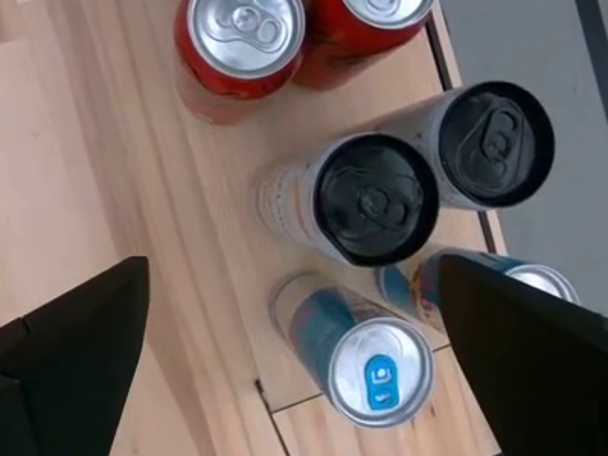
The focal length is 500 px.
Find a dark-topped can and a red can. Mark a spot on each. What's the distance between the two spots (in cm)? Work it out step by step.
Dark-topped can: pixel (477, 130), depth ≈ 21.4 cm
Red can: pixel (241, 11), depth ≈ 22.7 cm
Offset across the image ≈ 11.7 cm
Depth offset = 22.7 - 21.4 = 1.3 cm
Total distance = sqrt(offset across the image^2 + depth offset^2) = sqrt(11.7^2 + 1.3^2) = 11.8 cm
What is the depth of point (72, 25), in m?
0.376
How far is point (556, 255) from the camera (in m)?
1.380
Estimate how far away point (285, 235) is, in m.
0.277
